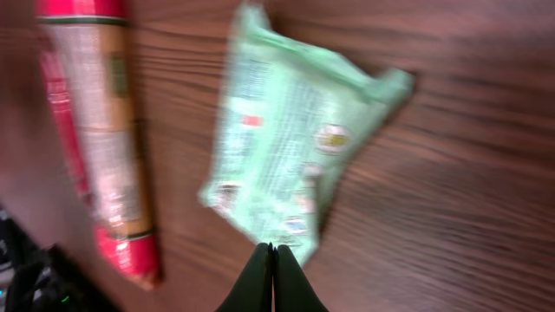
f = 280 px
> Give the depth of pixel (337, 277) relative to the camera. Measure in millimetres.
~159mm
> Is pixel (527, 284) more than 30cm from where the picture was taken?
no
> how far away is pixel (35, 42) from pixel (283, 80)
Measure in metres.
~0.358m
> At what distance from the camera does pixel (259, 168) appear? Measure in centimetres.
~16.2cm
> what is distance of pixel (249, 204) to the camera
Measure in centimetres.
~17.4cm
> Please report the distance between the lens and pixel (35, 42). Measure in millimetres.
~330mm
